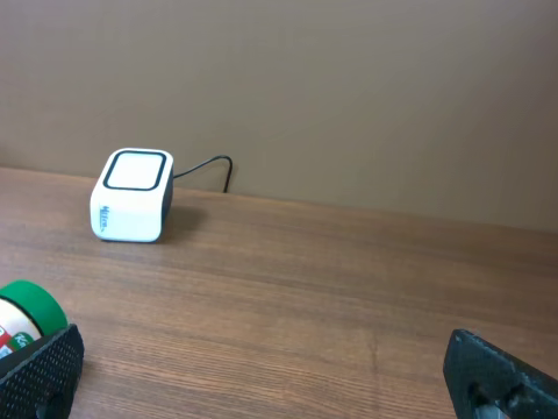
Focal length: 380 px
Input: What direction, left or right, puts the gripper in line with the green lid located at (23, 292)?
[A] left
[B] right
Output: [A]
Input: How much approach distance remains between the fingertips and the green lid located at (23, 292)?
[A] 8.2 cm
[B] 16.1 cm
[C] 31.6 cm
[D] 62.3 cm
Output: [B]
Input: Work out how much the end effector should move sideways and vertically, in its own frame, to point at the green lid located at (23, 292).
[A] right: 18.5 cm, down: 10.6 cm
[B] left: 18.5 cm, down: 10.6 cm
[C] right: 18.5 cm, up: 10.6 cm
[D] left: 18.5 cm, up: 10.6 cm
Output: [B]
